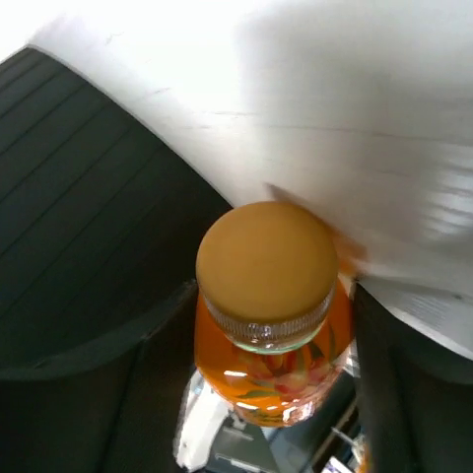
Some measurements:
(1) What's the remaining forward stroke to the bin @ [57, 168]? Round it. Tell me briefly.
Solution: 4 cm or so.
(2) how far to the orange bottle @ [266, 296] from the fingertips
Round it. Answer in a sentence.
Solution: Distance is 5 cm.
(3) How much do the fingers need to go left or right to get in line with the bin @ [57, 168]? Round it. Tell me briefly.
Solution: About 9 cm left.
